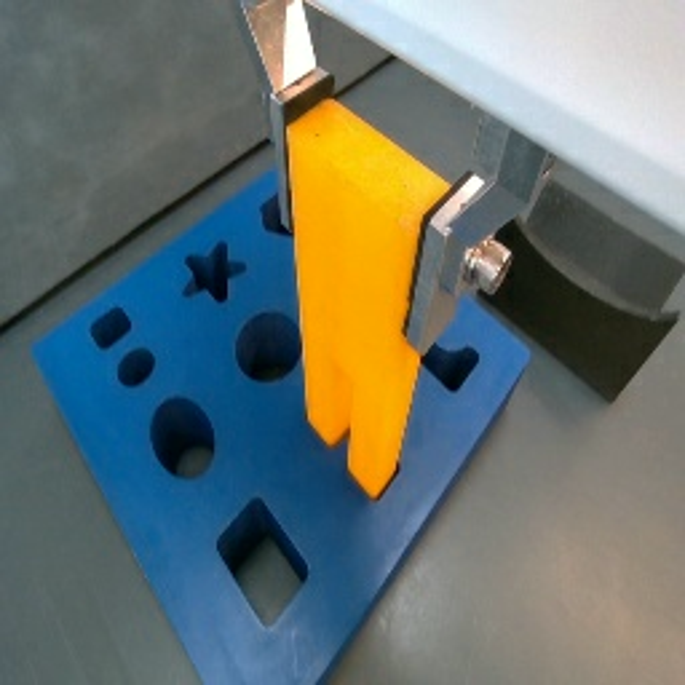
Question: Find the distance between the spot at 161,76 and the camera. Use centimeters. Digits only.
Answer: 38.4

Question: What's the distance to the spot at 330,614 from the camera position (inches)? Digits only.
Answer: 7.6

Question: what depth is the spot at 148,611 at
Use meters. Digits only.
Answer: 0.238

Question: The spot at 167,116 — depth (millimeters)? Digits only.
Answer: 389

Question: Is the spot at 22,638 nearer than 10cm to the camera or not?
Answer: No.

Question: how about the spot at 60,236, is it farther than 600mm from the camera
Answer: No.

